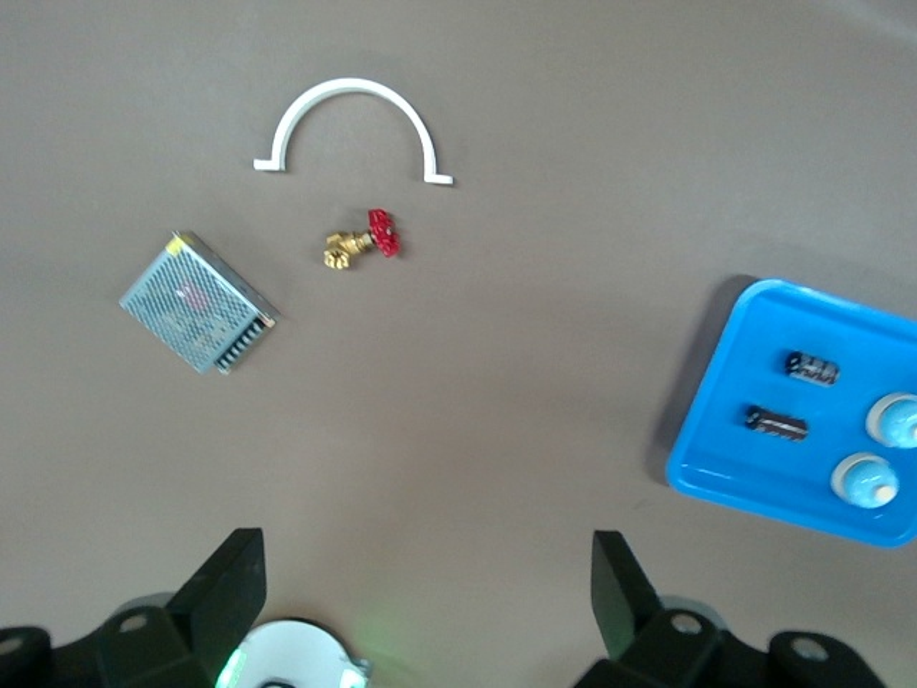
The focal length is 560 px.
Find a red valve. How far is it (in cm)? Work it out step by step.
Position in the image: (383, 232)
Edges: (373, 210), (393, 256)
Size in the image = √((393 - 373)² + (256 - 210)²) = 50 px
Physical size ≈ 5.0 cm
Distance from the camera = focal length · physical size / size in the image = 560 · 5.0 / 50 = 56.0 cm
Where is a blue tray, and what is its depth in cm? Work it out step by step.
Position in the image: (727, 465)
Edges: (786, 521), (845, 299)
Size in the image = √((845 - 786)² + (521 - 299)²) = 230 px
Physical size ≈ 26.8 cm
Distance from the camera = focal length · physical size / size in the image = 560 · 26.8 / 230 = 65.3 cm
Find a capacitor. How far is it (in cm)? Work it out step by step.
Position in the image: (765, 422)
Edges: (747, 415), (807, 434)
Size in the image = √((807 - 747)² + (434 - 415)²) = 63 px
Physical size ≈ 7.2 cm
Distance from the camera = focal length · physical size / size in the image = 560 · 7.2 / 63 = 64.0 cm
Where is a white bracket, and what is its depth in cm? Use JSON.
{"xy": [335, 86], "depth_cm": 54.8}
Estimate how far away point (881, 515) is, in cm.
68.8
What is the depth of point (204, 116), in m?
0.565
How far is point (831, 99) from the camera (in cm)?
57.0
